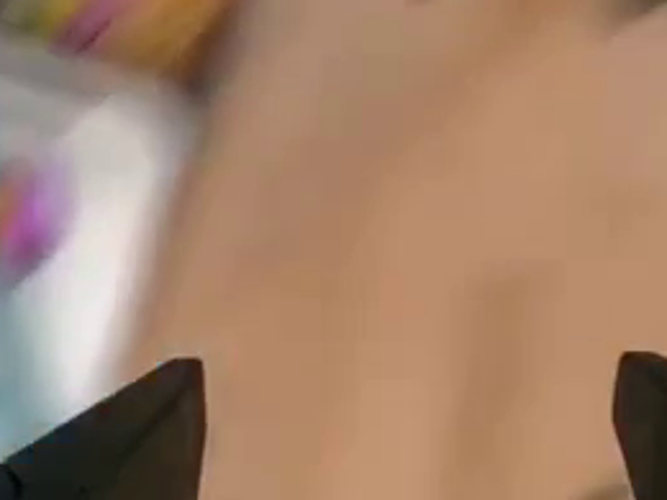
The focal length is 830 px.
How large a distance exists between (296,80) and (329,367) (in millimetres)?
154

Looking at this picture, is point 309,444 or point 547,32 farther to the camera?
point 547,32

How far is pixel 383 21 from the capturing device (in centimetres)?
46.9

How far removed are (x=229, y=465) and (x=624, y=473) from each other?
19.5cm

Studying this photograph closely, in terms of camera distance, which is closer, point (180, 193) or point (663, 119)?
point (180, 193)

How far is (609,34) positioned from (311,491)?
0.333m

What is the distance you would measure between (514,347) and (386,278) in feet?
0.242

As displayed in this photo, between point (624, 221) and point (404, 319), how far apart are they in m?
0.149

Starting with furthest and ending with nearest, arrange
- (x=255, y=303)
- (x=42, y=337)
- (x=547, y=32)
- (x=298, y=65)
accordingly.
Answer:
1. (x=547, y=32)
2. (x=298, y=65)
3. (x=255, y=303)
4. (x=42, y=337)

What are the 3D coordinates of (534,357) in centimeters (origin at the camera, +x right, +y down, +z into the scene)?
(10.1, 5.4, 42.0)

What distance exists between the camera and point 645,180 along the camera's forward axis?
0.479 m

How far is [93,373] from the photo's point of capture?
1.099 ft

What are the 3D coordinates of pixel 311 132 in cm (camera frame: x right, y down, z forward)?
(-1.2, -6.1, 43.1)

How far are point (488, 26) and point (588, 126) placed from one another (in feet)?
0.272

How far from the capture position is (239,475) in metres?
0.362

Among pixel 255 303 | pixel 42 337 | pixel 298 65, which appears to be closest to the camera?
pixel 42 337

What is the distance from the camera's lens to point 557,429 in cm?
41.0

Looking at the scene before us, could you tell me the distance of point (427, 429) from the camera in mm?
392

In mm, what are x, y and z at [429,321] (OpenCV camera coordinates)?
(47, 35, 411)

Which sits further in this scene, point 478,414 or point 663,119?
point 663,119

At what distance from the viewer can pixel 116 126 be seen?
345 millimetres

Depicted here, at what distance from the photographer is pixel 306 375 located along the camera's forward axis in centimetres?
38.5

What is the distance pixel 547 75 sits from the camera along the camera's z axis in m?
0.487
